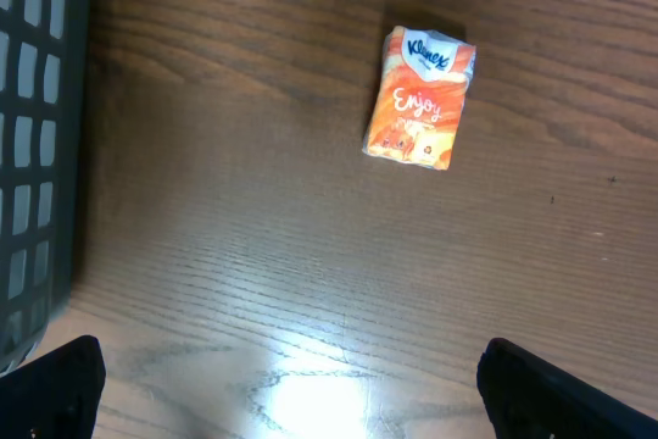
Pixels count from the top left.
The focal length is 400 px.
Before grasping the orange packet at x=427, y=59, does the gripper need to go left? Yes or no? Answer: No.
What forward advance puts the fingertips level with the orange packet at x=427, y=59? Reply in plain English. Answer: 17.4 centimeters or so.
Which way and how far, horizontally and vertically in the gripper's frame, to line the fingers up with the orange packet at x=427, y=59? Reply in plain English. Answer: Move 8.0 centimeters to the right and 5.5 centimeters up.
